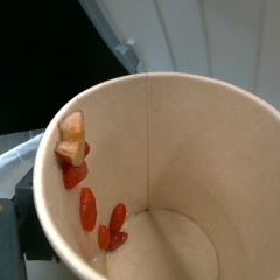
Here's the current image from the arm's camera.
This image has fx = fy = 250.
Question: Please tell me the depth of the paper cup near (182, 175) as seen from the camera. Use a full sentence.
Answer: Measured from the camera, the paper cup near (182, 175) is 0.147 metres away.

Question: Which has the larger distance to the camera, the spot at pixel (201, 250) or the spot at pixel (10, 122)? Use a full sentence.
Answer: Of the pair the spot at pixel (201, 250) and the spot at pixel (10, 122), the one farther out is the spot at pixel (10, 122).

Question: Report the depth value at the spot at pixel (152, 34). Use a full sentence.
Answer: The range from the camera to the spot at pixel (152, 34) is 0.188 metres.

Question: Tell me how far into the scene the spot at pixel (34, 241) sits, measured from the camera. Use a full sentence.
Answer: The distance between the lens and the spot at pixel (34, 241) is 0.073 metres.

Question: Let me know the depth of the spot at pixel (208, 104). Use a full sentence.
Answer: Relative to the camera, the spot at pixel (208, 104) sits at a depth of 0.104 metres.

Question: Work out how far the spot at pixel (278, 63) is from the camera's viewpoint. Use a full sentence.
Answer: The distance from the camera to the spot at pixel (278, 63) is 0.134 metres.

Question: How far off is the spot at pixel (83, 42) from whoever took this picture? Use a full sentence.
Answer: Measured from the camera, the spot at pixel (83, 42) is 0.761 metres away.

